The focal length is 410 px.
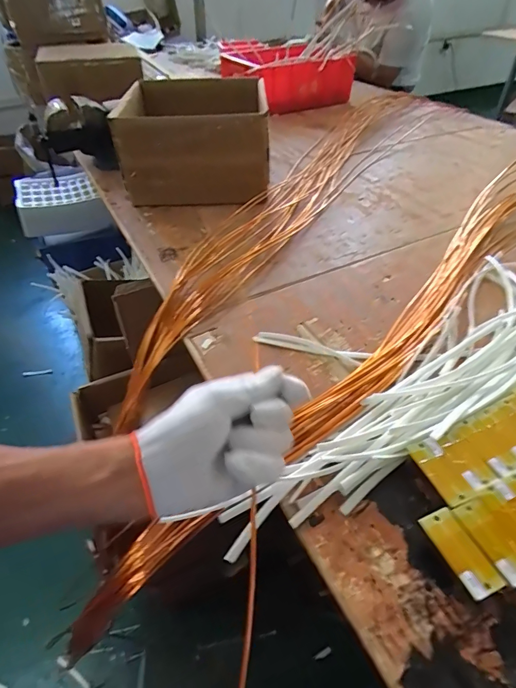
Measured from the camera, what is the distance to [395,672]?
0.323 meters

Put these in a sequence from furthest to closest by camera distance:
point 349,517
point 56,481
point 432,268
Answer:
point 432,268 > point 349,517 > point 56,481

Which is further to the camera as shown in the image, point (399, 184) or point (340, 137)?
point (340, 137)

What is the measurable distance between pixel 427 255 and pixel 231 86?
0.659 meters

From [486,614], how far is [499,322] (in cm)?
38.1

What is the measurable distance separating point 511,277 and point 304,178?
0.537 metres

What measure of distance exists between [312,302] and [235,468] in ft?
1.300

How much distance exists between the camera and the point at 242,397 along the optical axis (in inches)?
12.62

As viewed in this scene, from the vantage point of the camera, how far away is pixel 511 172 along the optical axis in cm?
95.4

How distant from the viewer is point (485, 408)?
46.4cm

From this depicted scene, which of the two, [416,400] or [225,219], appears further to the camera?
[225,219]

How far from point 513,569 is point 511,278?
0.479 m

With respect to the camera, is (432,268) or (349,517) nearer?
(349,517)

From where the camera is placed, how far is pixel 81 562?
108.1 centimetres

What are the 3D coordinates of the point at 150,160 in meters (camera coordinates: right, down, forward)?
(-0.216, -0.370, 0.824)

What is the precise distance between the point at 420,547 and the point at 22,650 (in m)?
1.073

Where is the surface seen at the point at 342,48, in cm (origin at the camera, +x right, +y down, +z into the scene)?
(30.0, -105.3, 145.9)

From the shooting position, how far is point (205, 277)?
0.682 meters

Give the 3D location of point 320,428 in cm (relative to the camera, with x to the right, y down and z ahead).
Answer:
(7.1, 9.5, 46.2)

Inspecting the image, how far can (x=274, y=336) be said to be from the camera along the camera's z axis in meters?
0.591

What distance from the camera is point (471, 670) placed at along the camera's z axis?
1.060 feet

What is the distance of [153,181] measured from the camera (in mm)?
853

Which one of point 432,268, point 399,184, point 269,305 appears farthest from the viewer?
point 399,184
